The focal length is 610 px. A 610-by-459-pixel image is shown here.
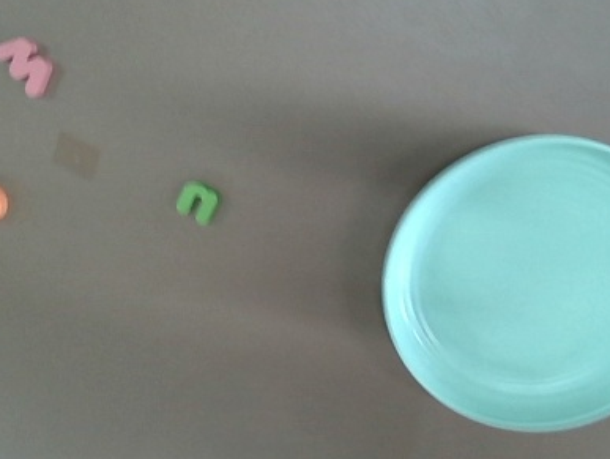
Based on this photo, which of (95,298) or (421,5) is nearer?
(421,5)

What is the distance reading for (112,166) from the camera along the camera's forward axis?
0.426 metres

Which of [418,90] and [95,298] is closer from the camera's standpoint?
[418,90]

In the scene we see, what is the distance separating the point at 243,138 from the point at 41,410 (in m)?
0.276

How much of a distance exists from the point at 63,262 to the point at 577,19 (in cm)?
37.4

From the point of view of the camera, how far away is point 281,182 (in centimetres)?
40.6

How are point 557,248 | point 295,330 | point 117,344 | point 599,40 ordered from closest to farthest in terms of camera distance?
1. point 599,40
2. point 557,248
3. point 295,330
4. point 117,344

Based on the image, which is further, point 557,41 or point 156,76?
point 156,76

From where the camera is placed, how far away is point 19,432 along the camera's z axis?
505 mm

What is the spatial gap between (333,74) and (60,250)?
0.750 feet

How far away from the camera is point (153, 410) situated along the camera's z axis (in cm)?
47.5

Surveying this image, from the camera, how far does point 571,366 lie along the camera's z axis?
15.39 inches

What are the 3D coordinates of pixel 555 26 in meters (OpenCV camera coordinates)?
(0.146, -0.119, 0.347)

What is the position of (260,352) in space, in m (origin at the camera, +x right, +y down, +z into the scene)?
(-0.031, 0.089, 0.443)

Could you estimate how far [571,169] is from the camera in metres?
0.359

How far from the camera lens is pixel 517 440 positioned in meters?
0.422

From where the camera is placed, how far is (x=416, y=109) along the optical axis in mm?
376

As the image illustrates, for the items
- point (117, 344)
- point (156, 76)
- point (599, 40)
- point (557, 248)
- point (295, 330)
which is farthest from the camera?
point (117, 344)

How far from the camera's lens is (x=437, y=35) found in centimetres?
36.2

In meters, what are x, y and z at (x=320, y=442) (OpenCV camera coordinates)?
(0.012, 0.161, 0.454)

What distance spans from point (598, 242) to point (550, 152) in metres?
0.070

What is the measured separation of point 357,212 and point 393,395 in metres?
0.138

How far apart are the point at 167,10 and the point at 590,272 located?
1.020 ft
